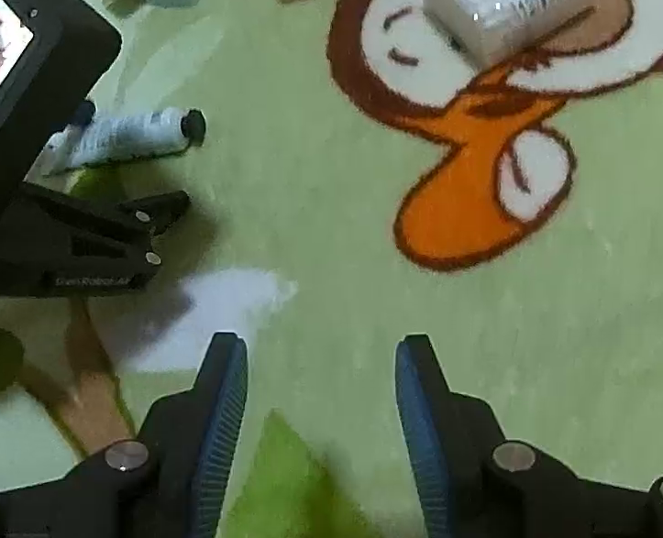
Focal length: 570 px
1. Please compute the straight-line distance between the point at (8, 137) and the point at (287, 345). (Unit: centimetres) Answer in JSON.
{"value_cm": 14.2}
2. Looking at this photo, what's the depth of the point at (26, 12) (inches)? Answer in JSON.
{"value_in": 5.9}
